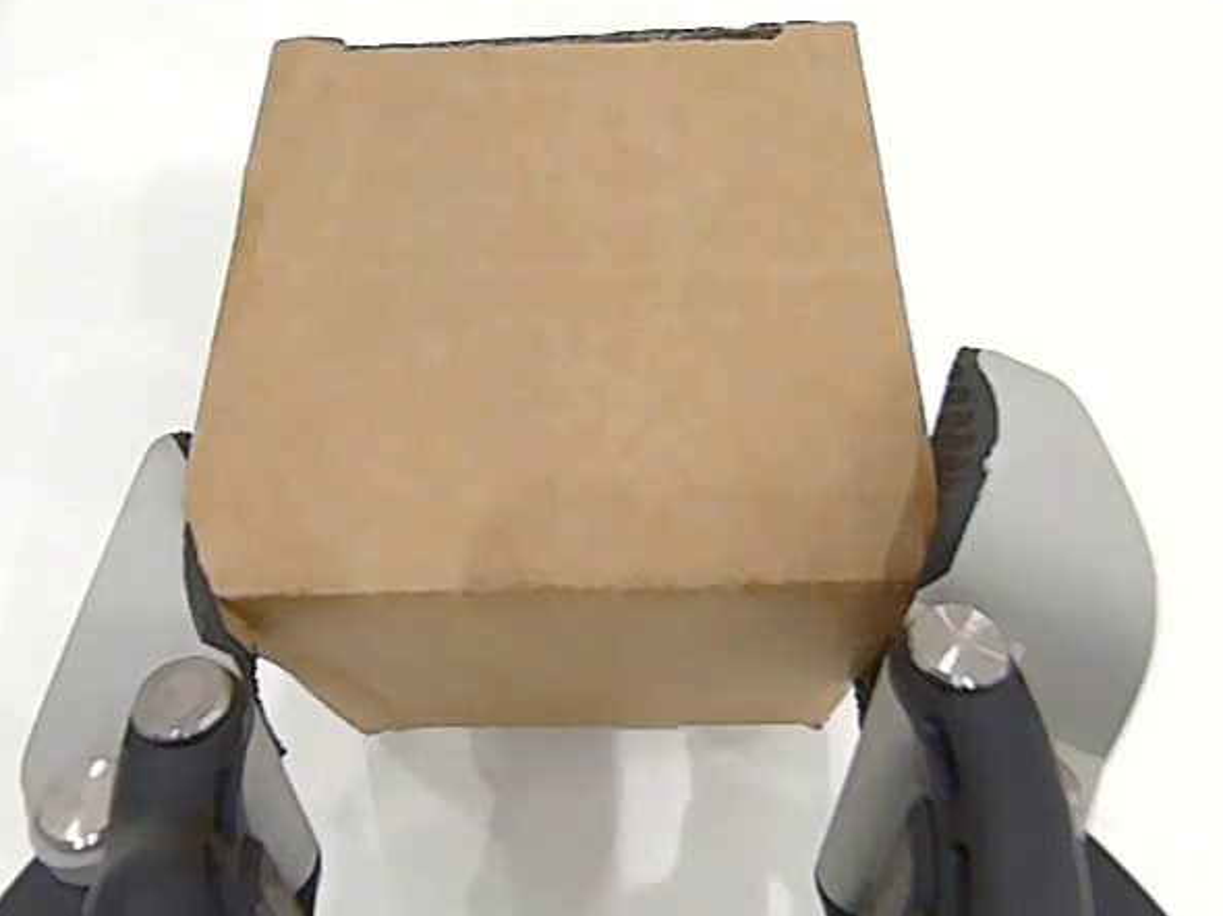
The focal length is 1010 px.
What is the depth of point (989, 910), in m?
0.066
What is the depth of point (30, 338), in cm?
21.3
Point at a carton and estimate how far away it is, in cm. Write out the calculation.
Position in the image: (554, 349)
Edges: (202, 393), (915, 370)
Size in the image = √((915 − 202)² + (393 − 370)²) = 713 px
Real size ≈ 7.8 cm
Depth = focal length × real size ÷ size in the image = 1010 × 7.8 ÷ 713 = 11.0 cm
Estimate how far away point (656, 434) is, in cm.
10.6
